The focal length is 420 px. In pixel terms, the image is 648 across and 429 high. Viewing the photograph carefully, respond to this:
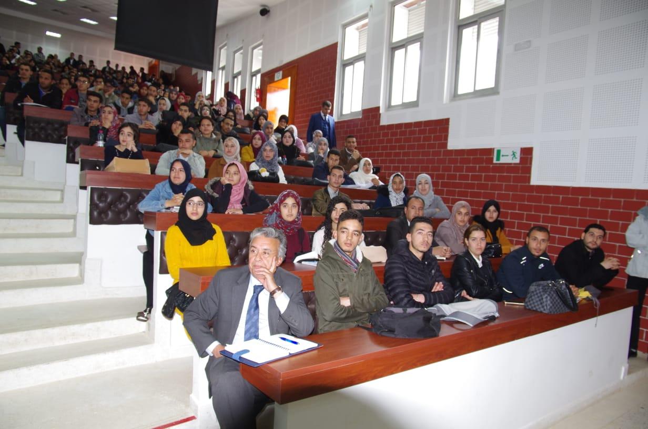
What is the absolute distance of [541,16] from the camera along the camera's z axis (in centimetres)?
453

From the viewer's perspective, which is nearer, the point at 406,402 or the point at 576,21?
the point at 406,402

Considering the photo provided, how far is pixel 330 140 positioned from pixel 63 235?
15.5 feet

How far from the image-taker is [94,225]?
3.39 metres

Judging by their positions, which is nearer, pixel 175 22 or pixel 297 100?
pixel 175 22

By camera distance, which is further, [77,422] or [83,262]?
[83,262]

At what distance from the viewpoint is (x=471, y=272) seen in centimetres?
288

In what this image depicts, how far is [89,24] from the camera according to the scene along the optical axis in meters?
14.1

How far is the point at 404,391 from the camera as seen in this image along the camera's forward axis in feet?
5.73

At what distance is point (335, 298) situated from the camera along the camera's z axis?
2098 millimetres

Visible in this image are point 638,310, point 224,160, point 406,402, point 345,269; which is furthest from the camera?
point 224,160

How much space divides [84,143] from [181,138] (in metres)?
1.15

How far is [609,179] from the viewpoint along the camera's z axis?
3951 mm

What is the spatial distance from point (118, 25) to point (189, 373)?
15.8 ft

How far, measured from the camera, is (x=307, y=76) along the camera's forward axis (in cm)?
865

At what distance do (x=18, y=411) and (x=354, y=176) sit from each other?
497 centimetres

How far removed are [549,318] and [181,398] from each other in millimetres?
2126

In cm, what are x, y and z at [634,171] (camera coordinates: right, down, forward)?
(276, -39, 378)

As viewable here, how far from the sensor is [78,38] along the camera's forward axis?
14.9 m

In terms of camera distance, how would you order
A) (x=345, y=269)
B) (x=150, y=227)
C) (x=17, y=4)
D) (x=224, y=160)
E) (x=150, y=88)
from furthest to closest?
(x=17, y=4) → (x=150, y=88) → (x=224, y=160) → (x=150, y=227) → (x=345, y=269)

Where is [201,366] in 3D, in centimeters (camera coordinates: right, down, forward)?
(-62, 77, 214)

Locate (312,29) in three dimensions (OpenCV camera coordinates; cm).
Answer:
(-24, -374, 858)

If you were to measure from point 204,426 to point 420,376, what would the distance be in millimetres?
1123
